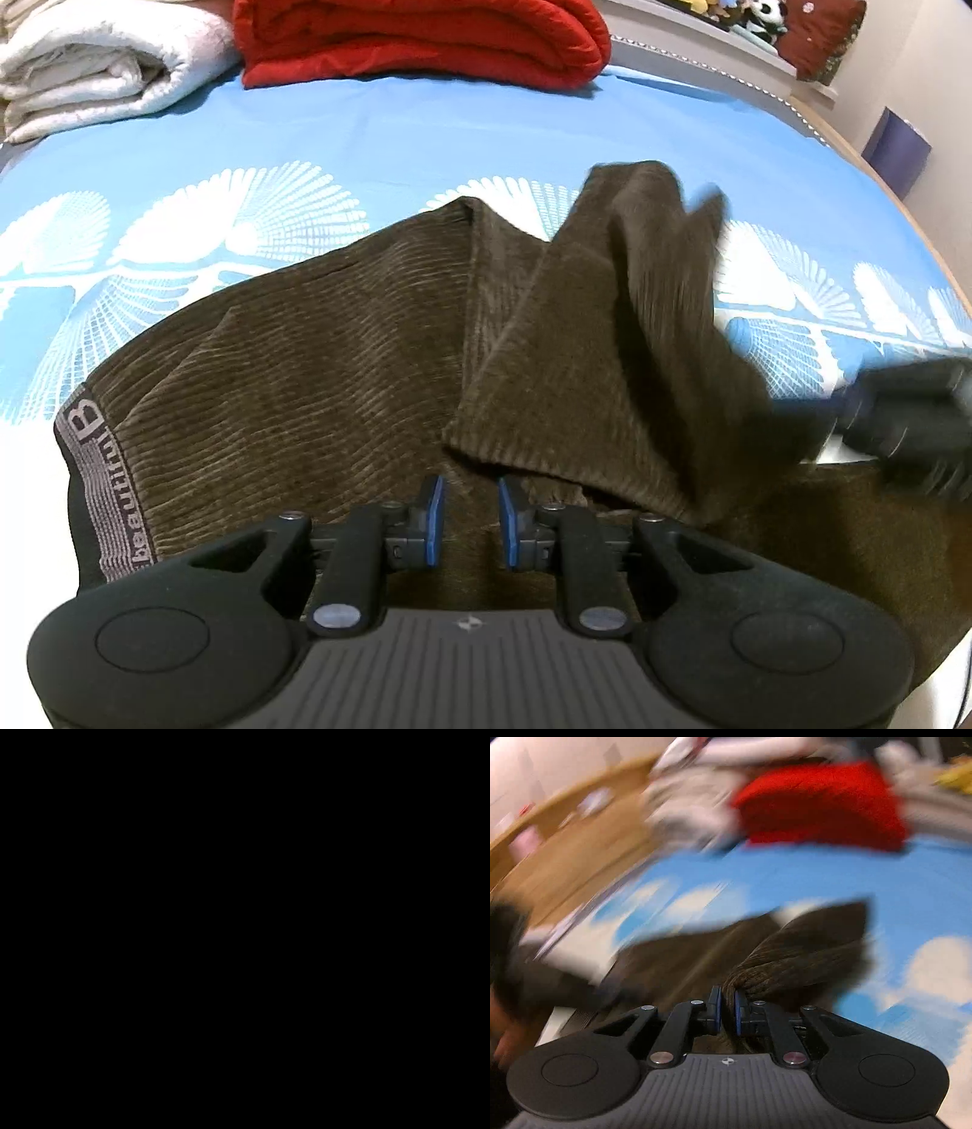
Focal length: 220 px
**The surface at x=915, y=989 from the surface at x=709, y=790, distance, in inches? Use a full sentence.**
The distance of the surface at x=915, y=989 from the surface at x=709, y=790 is about 35.8 in.

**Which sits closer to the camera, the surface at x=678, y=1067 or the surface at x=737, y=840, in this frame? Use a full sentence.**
Checking the surface at x=678, y=1067 against the surface at x=737, y=840, the one with less depth is the surface at x=678, y=1067.

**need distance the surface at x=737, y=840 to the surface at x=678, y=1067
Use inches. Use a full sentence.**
The distance from the surface at x=737, y=840 to the surface at x=678, y=1067 is 35.1 in.

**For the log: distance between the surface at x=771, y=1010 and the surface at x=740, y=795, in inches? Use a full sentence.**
The surface at x=740, y=795 lies at a distance from the surface at x=771, y=1010 of about 29.8 in.

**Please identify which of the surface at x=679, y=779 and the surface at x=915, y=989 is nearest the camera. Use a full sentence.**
Between the surface at x=679, y=779 and the surface at x=915, y=989, the one closer to the camera is the surface at x=915, y=989.

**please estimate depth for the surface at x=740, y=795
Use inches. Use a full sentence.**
The surface at x=740, y=795 appears at a camera distance of 25.5 in.

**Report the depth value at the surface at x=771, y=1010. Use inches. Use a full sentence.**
Looking through the camera, the surface at x=771, y=1010 is about 3.6 in away.

